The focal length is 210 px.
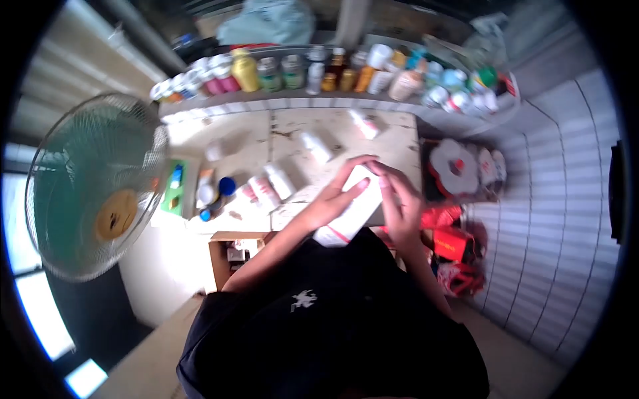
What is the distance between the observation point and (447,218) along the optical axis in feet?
4.001

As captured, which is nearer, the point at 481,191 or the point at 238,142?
the point at 238,142

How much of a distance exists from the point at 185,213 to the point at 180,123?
33.4cm

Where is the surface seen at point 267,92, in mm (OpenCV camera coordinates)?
(-140, -296, 549)

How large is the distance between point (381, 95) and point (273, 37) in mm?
371

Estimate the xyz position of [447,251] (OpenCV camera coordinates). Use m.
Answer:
(0.828, 0.367, 1.040)

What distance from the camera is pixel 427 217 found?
115.8cm

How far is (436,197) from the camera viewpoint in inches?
30.61

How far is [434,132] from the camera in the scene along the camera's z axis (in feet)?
2.663

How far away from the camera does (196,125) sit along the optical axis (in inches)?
23.79

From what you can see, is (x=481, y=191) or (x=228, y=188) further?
(x=481, y=191)

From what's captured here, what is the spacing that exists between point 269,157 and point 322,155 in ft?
0.547

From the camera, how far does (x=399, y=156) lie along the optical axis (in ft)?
2.020

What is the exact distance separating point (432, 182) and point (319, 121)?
1.699ft

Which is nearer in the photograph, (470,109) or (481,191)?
(470,109)

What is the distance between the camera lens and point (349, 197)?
0.319m

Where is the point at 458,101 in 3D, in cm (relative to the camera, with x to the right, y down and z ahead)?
(48.8, -30.6, 51.1)

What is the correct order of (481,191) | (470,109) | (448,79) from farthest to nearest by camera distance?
(481,191) > (470,109) > (448,79)

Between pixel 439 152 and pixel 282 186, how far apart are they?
668mm

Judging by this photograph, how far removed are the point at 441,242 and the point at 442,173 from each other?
0.630 meters

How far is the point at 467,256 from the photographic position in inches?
35.73

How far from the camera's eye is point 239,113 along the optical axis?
2.046 ft

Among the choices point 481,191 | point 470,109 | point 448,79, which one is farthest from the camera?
point 481,191
